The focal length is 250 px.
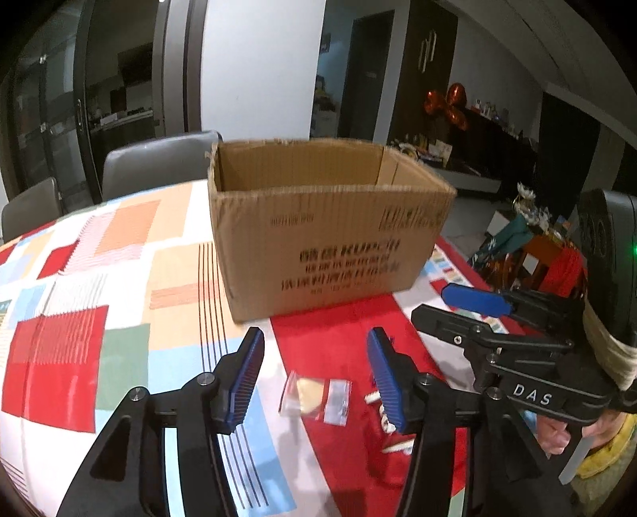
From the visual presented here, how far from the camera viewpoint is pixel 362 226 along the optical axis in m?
0.20

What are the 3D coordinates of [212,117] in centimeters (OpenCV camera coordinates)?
(-52.9, -78.0, 99.1)

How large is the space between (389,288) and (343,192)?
16.3 cm

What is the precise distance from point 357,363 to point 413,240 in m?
0.14

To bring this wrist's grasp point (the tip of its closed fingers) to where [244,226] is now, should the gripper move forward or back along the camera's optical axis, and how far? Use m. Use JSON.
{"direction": "forward", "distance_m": 0.038}

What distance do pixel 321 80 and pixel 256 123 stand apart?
10.116ft

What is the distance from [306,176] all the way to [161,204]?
0.33m

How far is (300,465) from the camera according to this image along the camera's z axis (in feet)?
0.51

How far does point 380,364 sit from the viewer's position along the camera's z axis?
95 millimetres

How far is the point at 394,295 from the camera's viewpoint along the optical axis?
31.0cm

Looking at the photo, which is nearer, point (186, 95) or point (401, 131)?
point (186, 95)

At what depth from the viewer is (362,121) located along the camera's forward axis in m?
2.59

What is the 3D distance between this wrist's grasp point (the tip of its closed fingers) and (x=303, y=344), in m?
0.12

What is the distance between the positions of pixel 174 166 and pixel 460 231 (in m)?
2.25

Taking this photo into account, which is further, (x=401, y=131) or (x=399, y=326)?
(x=401, y=131)

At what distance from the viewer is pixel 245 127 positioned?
109.7 centimetres

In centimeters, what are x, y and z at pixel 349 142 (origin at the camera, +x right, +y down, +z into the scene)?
(4.5, -17.0, 29.2)

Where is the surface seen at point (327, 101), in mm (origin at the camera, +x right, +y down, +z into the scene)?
(171, -2549, 3041)

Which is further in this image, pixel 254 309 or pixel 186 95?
pixel 186 95

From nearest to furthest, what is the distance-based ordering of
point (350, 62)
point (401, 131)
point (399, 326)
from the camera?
point (399, 326)
point (401, 131)
point (350, 62)

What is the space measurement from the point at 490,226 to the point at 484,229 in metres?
0.57

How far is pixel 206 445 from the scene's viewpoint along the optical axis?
0.05m

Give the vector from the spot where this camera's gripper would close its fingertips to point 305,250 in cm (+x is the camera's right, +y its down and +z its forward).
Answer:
(-0.8, -5.1, 7.4)

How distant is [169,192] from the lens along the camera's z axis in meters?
0.47

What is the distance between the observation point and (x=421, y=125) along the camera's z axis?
2104 mm

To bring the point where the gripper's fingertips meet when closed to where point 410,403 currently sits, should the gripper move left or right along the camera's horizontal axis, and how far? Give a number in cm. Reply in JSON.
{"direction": "right", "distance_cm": 3.2}

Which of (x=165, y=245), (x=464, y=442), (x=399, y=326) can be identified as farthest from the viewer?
(x=165, y=245)
